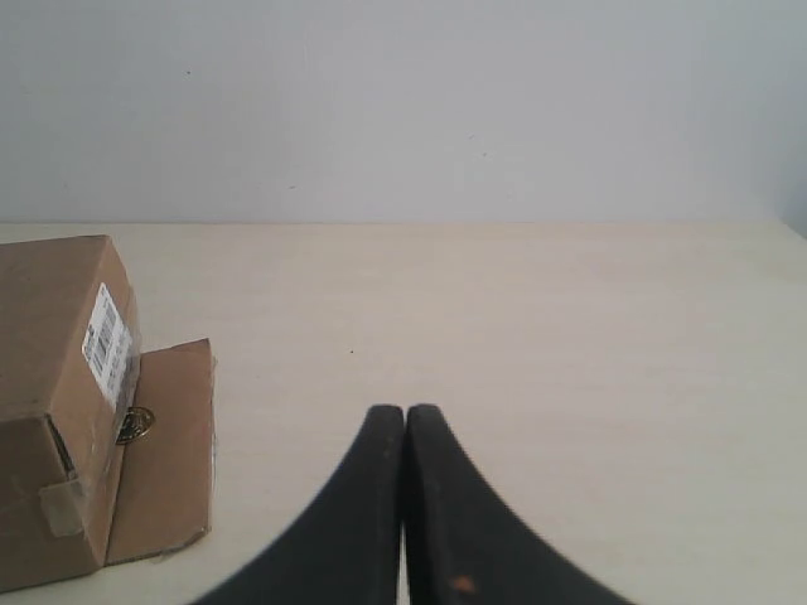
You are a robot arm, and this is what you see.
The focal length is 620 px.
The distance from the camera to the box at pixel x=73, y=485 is 28 cm.
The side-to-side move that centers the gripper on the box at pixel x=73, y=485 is 15 cm left.
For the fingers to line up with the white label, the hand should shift 17 cm left.
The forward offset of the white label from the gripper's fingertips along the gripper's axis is 23 cm.
